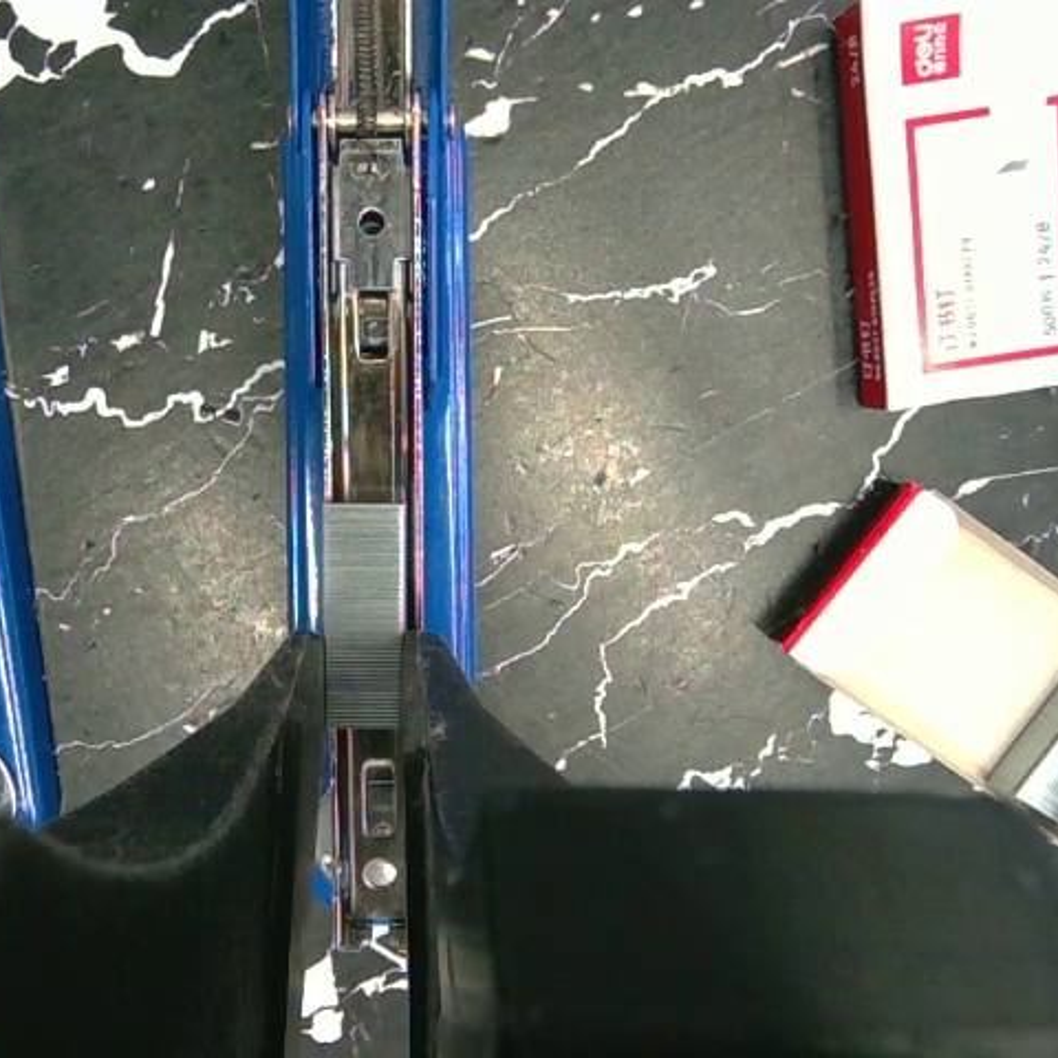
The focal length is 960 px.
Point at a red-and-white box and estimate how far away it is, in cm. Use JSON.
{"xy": [973, 93], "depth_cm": 15.7}
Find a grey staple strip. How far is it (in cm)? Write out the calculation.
Location: (362, 527)
Endpoints: (364, 503), (364, 728)
Size in pixels = 728 - 503 = 225 px
Real size: about 3.6 cm
Distance = focal length * real size / size in pixels = 960 * 3.6 / 225 = 15.4 cm
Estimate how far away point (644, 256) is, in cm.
17.3
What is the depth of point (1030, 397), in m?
0.176
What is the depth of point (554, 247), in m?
0.173
